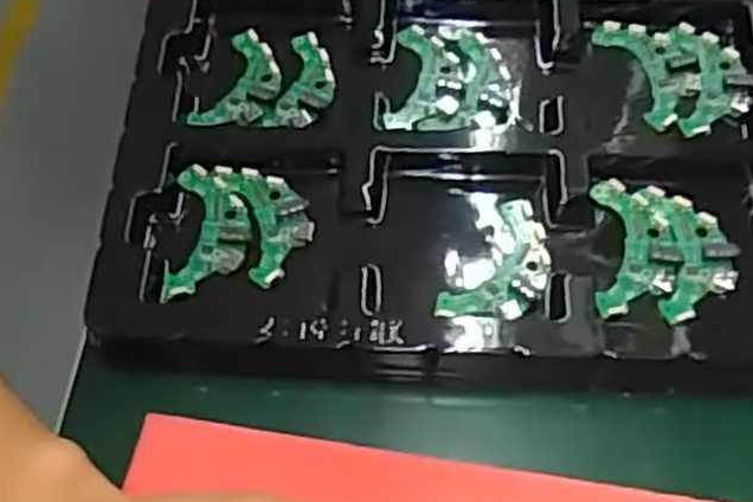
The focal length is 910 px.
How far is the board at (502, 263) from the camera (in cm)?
36.6
